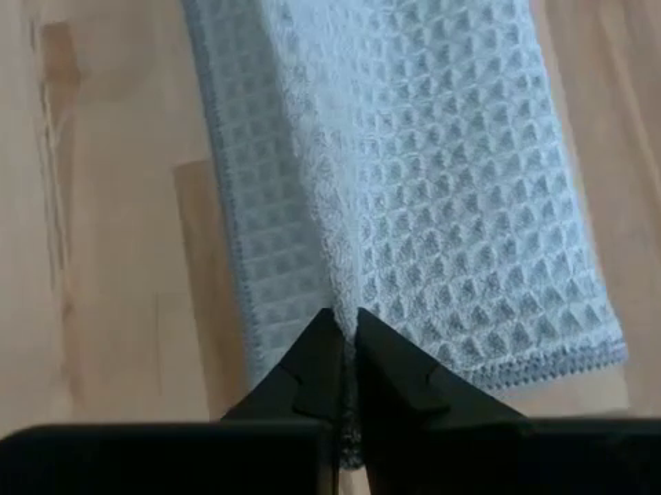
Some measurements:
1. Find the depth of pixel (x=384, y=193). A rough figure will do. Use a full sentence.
The camera sees pixel (x=384, y=193) at a depth of 13 centimetres.
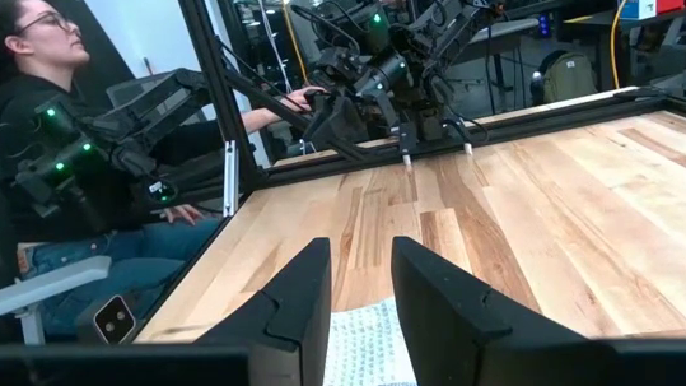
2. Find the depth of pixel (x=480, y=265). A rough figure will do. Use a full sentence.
The camera sees pixel (x=480, y=265) at a depth of 42 centimetres.
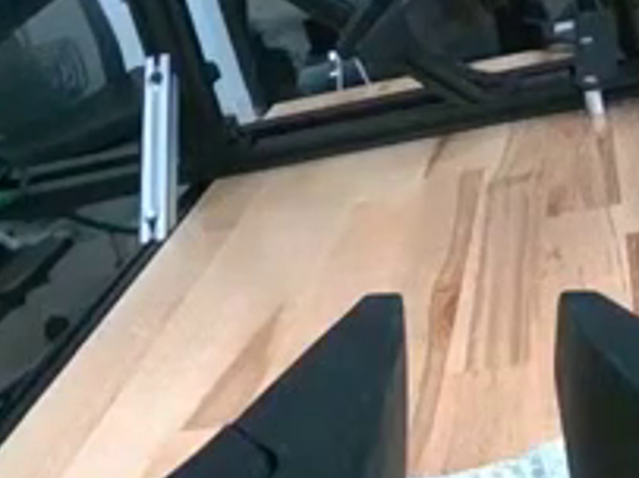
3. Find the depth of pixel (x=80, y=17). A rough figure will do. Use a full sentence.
The camera sees pixel (x=80, y=17) at a depth of 262 centimetres.
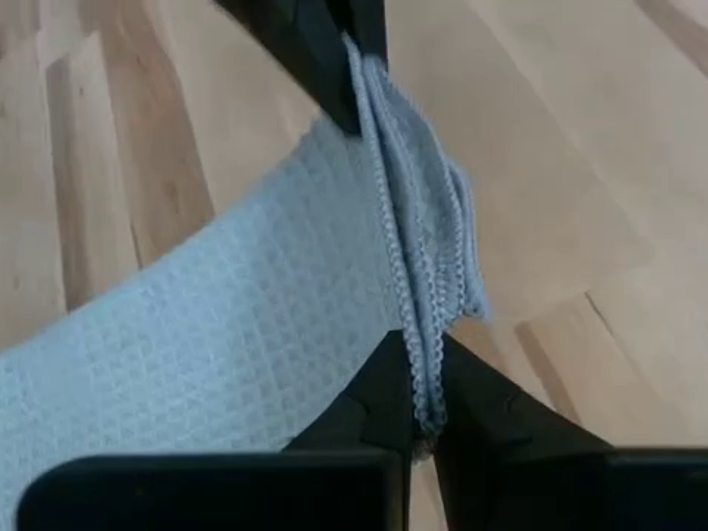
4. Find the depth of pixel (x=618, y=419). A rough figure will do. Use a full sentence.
The camera sees pixel (x=618, y=419) at a depth of 13 centimetres.
